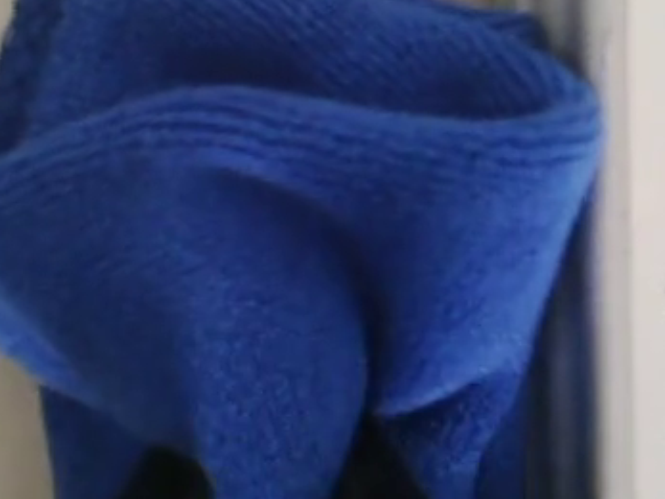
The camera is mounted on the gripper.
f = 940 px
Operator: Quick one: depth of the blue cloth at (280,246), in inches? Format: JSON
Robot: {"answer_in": 3.7}
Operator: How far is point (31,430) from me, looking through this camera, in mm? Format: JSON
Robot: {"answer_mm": 126}
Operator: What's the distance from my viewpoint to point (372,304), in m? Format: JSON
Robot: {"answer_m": 0.098}
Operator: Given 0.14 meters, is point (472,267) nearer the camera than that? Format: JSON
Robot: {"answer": true}
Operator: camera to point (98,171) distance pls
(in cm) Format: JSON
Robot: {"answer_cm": 9.1}
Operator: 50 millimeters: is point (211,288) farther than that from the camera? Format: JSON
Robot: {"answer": true}
